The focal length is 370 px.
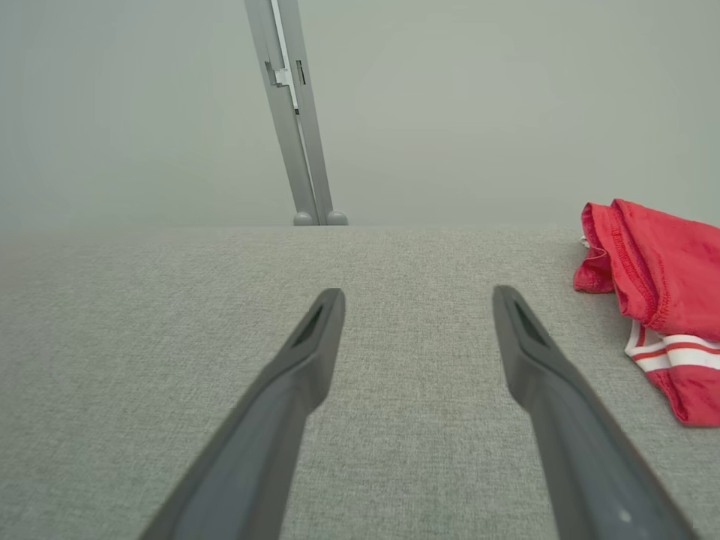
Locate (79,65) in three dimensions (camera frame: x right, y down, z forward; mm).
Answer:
(-474, -346, 663)

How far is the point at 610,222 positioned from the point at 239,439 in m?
0.301

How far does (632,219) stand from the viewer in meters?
0.260

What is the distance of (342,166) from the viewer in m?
0.685

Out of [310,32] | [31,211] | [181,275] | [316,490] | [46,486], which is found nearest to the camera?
[316,490]

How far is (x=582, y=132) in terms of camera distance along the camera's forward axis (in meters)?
0.575

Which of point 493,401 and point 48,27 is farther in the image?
point 48,27

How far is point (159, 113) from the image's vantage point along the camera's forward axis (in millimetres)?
688

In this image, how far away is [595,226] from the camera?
10.48 inches

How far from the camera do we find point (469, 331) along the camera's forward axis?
236 mm

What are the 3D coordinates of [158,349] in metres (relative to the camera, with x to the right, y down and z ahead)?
(-0.131, 0.052, 0.259)

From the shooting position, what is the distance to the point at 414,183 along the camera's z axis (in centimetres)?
67.8

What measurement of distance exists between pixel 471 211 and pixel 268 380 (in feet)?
2.176

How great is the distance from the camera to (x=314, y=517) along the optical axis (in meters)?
0.160

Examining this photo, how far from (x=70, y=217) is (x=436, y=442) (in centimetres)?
95.1

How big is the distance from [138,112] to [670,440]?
840mm

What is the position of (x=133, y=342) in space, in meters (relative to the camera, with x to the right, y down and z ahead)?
(-0.153, 0.049, 0.269)

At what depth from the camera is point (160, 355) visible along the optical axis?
10.03 inches

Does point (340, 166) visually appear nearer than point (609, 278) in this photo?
No

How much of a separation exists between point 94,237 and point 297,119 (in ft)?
1.179

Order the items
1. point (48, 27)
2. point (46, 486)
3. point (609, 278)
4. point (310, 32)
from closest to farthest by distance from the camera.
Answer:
point (46, 486) → point (609, 278) → point (310, 32) → point (48, 27)

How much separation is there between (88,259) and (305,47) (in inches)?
16.94

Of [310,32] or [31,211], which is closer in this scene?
[310,32]
